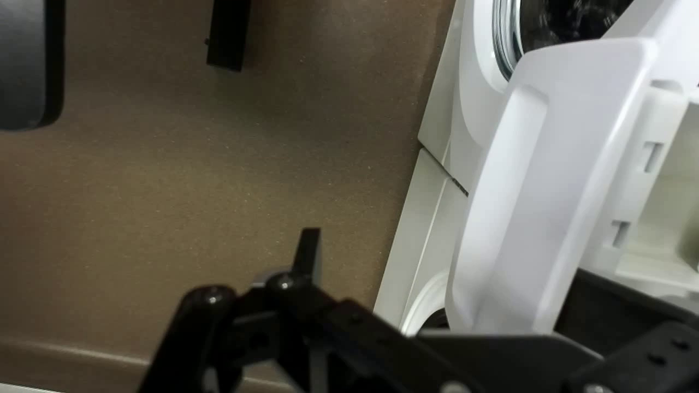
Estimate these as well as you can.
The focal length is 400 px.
Operator: what depth is point x=69, y=262 at
[centimeters] Reply in plain English.
Robot: From the lens, point x=69, y=262 is about 89.0cm away.
Operator: What's the distance to point x=190, y=123 from the camera position, in centimeters? Reply in plain English.
Robot: The image puts point x=190, y=123 at a depth of 79.7cm.
Operator: Camera distance of point x=563, y=353, in centimeters? Reply in plain English.
Robot: Judging by eye, point x=563, y=353 is 8.9cm from the camera.
